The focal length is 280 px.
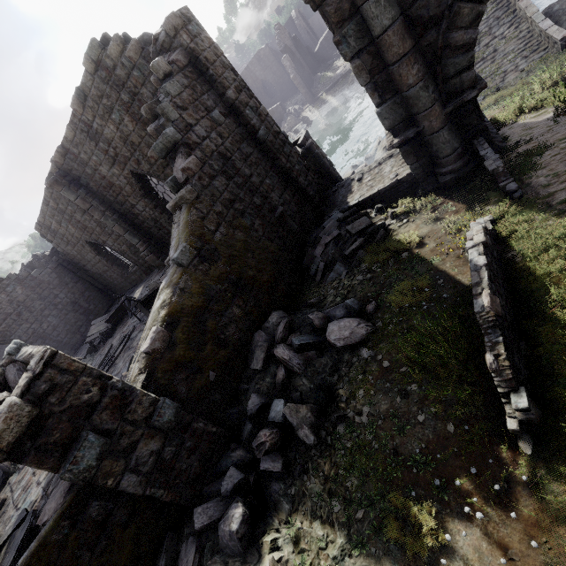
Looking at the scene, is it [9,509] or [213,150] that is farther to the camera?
[9,509]

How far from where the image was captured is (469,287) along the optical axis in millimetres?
5102

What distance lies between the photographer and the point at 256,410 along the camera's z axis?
18.8ft

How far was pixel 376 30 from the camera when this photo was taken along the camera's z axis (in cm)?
593

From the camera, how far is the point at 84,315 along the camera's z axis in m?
21.5

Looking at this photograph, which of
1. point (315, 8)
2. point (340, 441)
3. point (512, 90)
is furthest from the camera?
point (512, 90)

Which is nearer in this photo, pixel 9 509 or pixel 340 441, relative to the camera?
pixel 340 441

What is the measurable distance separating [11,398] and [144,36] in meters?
10.2

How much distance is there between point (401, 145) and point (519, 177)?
9.48 ft

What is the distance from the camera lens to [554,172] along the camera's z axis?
17.6 ft

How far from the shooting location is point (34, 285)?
19.9 m

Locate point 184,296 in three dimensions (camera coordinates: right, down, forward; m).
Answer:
(-2.18, 0.30, 6.27)

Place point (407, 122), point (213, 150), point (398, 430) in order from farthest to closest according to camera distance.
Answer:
1. point (213, 150)
2. point (407, 122)
3. point (398, 430)

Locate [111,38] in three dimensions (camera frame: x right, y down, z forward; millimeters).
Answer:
(-5234, -7480, 8656)

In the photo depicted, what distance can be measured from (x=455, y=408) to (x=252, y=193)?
7.55 m

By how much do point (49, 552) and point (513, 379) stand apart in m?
6.24

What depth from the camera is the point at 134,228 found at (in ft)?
50.6

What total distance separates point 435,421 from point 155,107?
372 inches

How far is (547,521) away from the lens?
270 centimetres

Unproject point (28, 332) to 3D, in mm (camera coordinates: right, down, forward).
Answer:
(-17098, 3360, 19031)

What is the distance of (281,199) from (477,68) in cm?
1260

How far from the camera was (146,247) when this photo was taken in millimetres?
15938

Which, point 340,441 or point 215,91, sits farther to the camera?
point 215,91
